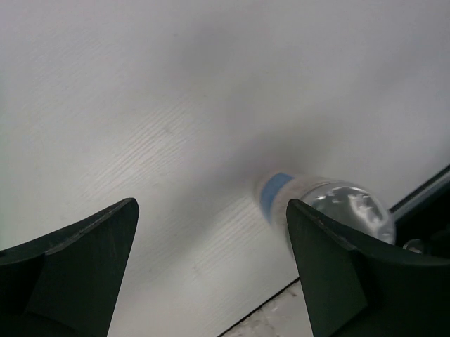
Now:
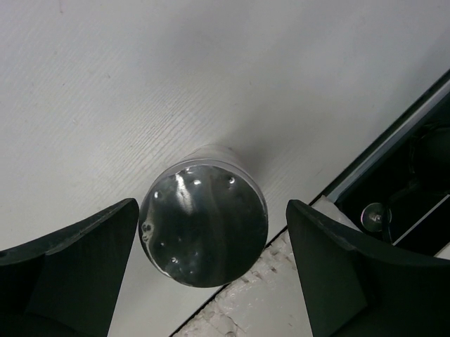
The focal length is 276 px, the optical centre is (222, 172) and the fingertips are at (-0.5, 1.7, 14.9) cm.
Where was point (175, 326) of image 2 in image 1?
[220, 330]
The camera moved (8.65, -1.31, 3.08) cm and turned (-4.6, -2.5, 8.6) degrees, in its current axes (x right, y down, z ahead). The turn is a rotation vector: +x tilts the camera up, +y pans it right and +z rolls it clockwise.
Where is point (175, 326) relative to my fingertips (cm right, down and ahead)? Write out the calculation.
Same point in image 1: (220, 330)
Lens distortion: small
With the camera's turn undone = (220, 330) rotated by (4.6, 2.5, -8.6) degrees = (253, 300)
Disparity in x = 253 - 175 = 78 px
Pixels from centre = 253 - 222 = 31 px
Depth = (focal length · move right - pixels from centre · move ahead) / disparity = (276 · 8.65 - 31 · 3.08) / 78 = (2387.4 - 95.48) / 78 = 2291.92 / 78 = 29.4 cm
Right of the camera = (x - centre x) · depth / focal length = (175 - 222) · 29.4 / 276 = -5.0 cm
Down from the camera = (y - centre y) · depth / focal length = (326 - 172) · 29.4 / 276 = 16.4 cm
Offset = (right, down, depth) - fingertips = (-5.0, 16.4, 29.4) - (-0.5, 1.7, 14.9) = (-4.5, 14.7, 14.5) cm
Between the fingers? no
